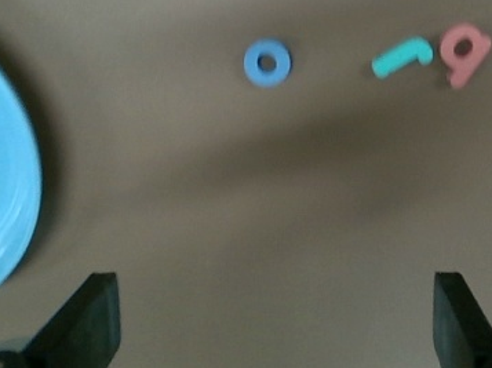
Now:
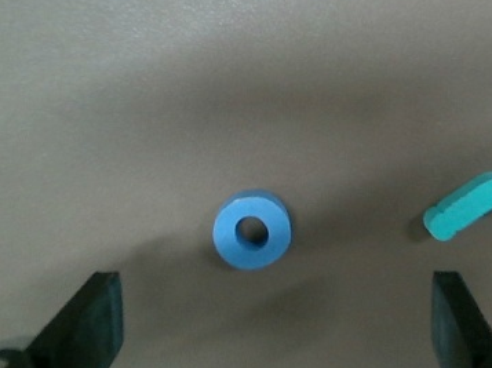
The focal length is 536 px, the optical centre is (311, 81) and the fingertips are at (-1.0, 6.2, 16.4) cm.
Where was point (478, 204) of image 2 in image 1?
[405, 57]
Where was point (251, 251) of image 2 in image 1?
[266, 75]
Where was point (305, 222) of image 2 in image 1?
[299, 60]
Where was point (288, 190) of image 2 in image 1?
[289, 40]
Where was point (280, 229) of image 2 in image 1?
[284, 62]
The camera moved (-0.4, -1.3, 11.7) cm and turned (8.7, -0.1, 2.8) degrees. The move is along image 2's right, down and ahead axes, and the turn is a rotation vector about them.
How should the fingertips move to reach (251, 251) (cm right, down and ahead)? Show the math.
Match in image 1: (266, 75)
Lens distortion: small
With the camera's turn undone = (266, 75) rotated by (-8.7, 0.1, -2.8) degrees = (268, 159)
Disparity in y = 159 - 251 = -92 px
Pixels from centre = 159 - 81 = 78 px
Depth = (focal length * move down - pixels from centre * move ahead) / disparity = (536 * (-1.3) - 78 * 11.7) / (-92) = (-696.8 - 912.6) / (-92) = -1609.4 / (-92) = 17.5 cm
Right of the camera = (x - centre x) * depth / focal length = (251 - 311) * 17.5 / 536 = -2.0 cm
Down from the camera = (y - centre y) * depth / focal length = (251 - 81) * 17.5 / 536 = 5.6 cm
From the fingertips = (right, down, depth) - fingertips = (-2.0, 5.6, 17.5) - (-1.0, 6.2, 16.4) = (-1.0, -0.6, 1.1) cm
Would the fingertips close on that exact spot? maybe
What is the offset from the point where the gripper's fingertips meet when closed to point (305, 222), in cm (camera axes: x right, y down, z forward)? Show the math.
Match in image 1: (299, 60)
Lens distortion: small
With the camera's turn undone = (299, 60) rotated by (-8.7, 0.1, -2.8) degrees = (301, 142)
Disparity in y = 142 - 222 = -80 px
Pixels from centre = 142 - 81 = 61 px
Depth = (focal length * move down - pixels from centre * move ahead) / disparity = (536 * (-1.3) - 61 * 11.7) / (-80) = (-696.8 - 713.7) / (-80) = -1410.5 / (-80) = 17.6 cm
Right of the camera = (x - centre x) * depth / focal length = (305 - 311) * 17.6 / 536 = -0.2 cm
Down from the camera = (y - centre y) * depth / focal length = (222 - 81) * 17.6 / 536 = 4.6 cm
From the fingertips = (right, down, depth) - fingertips = (-0.2, 4.6, 17.6) - (-1.0, 6.2, 16.4) = (0.8, -1.6, 1.2) cm
Would the fingertips close on that exact spot? maybe
